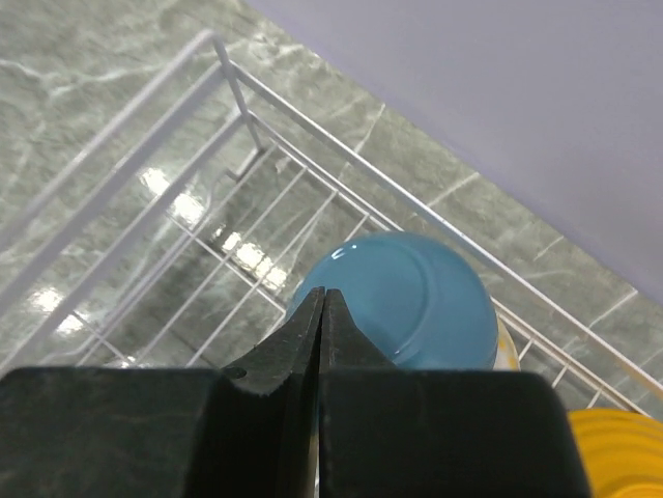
Does the camera see the spot at (468, 283) from a shorter distance than the spot at (628, 380)? Answer yes or no. -> yes
Does the camera see the spot at (393, 72) from a shorter distance than the spot at (496, 481)? Answer yes or no. -> no
Does the camera see the spot at (247, 308) from a shorter distance than the spot at (438, 61)? Answer yes or no. -> no
Camera distance of the spot at (78, 20) in centimetres? Just the number. -> 33.4
Judging from the image, how far is the spot at (393, 72) from the spot at (78, 20) in centimetres? Just the number. -> 26.5
How long would a straight line from the spot at (628, 380) to the spot at (247, 308) be in centimetres? Just the number. -> 28.7
What is the Euclidean distance between the spot at (438, 61) and the spot at (496, 481) in centimetres? Just the number. -> 26.8
